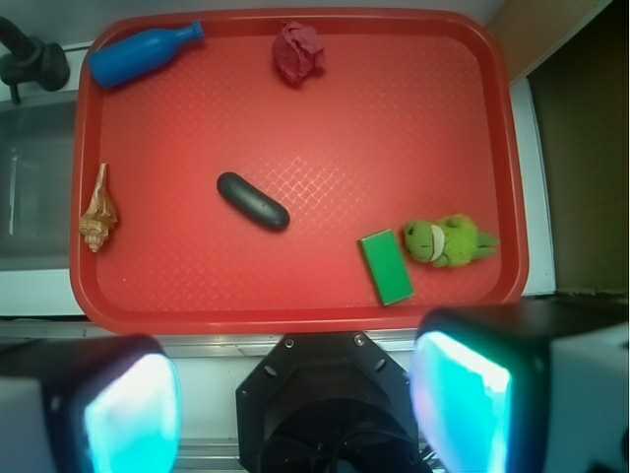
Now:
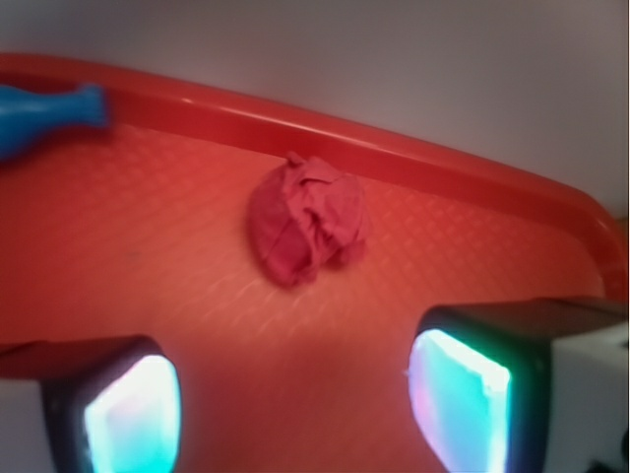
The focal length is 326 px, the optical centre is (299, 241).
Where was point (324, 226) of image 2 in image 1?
[301, 46]
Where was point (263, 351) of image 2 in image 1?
[292, 115]
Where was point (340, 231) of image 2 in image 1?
[308, 47]
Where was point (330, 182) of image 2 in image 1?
[300, 28]
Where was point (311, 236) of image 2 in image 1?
[298, 51]
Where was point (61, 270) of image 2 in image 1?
[202, 101]
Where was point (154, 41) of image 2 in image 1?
out of view
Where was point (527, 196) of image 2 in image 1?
[413, 22]
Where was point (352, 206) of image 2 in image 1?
[311, 36]
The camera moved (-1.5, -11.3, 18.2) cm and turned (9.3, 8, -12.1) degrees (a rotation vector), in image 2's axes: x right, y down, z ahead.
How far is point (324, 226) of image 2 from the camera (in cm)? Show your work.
In image 1: (301, 46)
Lens distortion: small
Corrected for the turn = (301, 46) rotated by (-9.3, -8, 12.1) degrees = (290, 111)
Parallax in y = 111 - 226 = -115 px
Pixels from centre = 111 - 241 = -130 px
Depth = (focal length * move down - pixels from centre * move ahead) / parallax = (326 * (-11.3) - (-130) * 18.2) / (-115) = (-3683.8 - (-2366)) / (-115) = -1317.8 / (-115) = 11.5 cm
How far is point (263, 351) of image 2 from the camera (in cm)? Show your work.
In image 1: (292, 115)
Lens distortion: small
Corrected for the turn = (292, 115) rotated by (-9.3, -8, 12.1) degrees = (268, 168)
Parallax in y = 168 - 351 = -183 px
Pixels from centre = 168 - 241 = -73 px
Depth = (focal length * move down - pixels from centre * move ahead) / parallax = (326 * (-11.3) - (-73) * 18.2) / (-183) = (-3683.8 - (-1328.6)) / (-183) = -2355.2 / (-183) = 12.9 cm
